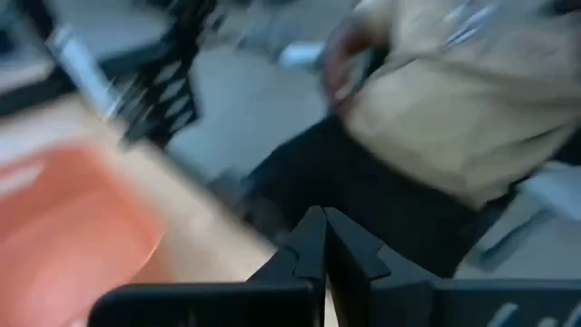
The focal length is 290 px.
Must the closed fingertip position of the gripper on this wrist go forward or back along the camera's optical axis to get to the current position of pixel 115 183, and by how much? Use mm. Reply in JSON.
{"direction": "forward", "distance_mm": 195}

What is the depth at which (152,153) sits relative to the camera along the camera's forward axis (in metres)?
0.43

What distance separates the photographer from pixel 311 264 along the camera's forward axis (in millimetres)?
64

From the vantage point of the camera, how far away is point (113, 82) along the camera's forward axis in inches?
22.91

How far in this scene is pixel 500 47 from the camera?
0.42 metres

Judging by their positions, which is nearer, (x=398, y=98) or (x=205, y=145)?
(x=398, y=98)

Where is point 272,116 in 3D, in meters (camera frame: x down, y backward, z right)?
(-0.317, -1.880, -0.128)

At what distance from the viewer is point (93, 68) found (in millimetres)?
547

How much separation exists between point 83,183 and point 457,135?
0.54m

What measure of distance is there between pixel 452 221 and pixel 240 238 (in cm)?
39.1

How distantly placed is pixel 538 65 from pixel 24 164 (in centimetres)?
65.3

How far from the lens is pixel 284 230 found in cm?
33.1

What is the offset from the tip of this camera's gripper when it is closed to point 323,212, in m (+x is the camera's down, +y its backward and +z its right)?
(-0.003, 0.009, 0.000)

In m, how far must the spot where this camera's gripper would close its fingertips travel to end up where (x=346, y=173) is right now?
0.49

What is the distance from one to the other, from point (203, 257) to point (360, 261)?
0.938 ft

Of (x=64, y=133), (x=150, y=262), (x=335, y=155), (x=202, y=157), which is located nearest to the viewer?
(x=150, y=262)

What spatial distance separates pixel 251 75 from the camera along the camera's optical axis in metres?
2.27

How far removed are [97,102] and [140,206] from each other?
0.33 m

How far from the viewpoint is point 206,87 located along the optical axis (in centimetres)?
212.5

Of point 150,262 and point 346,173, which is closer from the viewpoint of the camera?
point 150,262

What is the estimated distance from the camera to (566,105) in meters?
0.41

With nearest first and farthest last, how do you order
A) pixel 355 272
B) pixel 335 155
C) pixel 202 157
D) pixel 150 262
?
pixel 355 272
pixel 150 262
pixel 335 155
pixel 202 157

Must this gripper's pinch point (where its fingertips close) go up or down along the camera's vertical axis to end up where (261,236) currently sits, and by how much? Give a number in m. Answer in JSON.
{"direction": "down", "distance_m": 0.062}

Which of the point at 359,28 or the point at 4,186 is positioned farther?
the point at 359,28

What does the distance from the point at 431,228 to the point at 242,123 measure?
147.2cm

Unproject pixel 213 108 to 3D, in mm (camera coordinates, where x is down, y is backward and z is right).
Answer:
(-381, -1934, -521)

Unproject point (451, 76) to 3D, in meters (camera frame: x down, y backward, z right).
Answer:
(-0.145, -0.473, 0.257)
